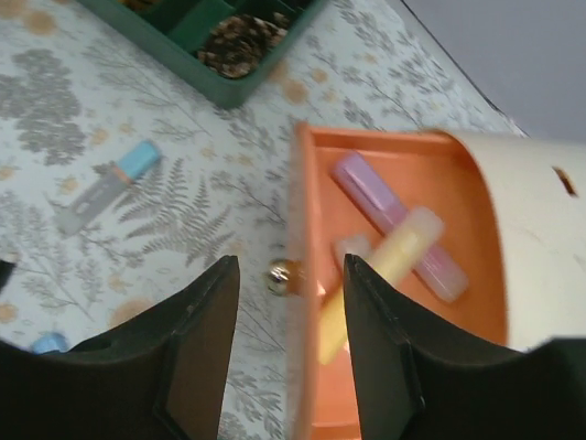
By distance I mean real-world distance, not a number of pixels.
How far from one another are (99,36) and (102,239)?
0.222 metres

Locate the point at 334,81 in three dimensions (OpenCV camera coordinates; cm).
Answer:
(4.9, -16.4, 50.6)

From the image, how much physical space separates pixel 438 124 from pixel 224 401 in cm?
39.5

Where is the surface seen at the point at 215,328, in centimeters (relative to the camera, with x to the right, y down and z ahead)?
(-1.9, 2.6, 10.7)

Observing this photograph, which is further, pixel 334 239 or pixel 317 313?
pixel 334 239

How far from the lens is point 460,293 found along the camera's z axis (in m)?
0.298

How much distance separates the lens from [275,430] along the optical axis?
43.2cm

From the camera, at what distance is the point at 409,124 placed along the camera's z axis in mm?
515

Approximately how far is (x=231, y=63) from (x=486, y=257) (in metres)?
0.308

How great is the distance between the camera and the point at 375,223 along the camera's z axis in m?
0.292

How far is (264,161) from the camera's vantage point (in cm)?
47.4

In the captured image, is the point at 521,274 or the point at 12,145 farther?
the point at 12,145

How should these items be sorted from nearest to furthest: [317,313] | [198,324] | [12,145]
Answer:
[198,324], [317,313], [12,145]

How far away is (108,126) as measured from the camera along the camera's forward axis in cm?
45.0

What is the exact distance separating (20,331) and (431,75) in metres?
0.529

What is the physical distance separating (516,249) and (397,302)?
0.160 metres

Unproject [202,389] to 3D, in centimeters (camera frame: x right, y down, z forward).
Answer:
(-2.0, 3.7, 9.4)

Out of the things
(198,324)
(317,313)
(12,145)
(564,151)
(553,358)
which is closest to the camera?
(553,358)

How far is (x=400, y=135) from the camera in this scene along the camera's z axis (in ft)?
0.926

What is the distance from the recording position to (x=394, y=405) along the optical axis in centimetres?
7.4

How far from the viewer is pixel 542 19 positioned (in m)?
0.439

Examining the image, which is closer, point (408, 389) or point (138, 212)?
point (408, 389)

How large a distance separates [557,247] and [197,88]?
37.2 centimetres
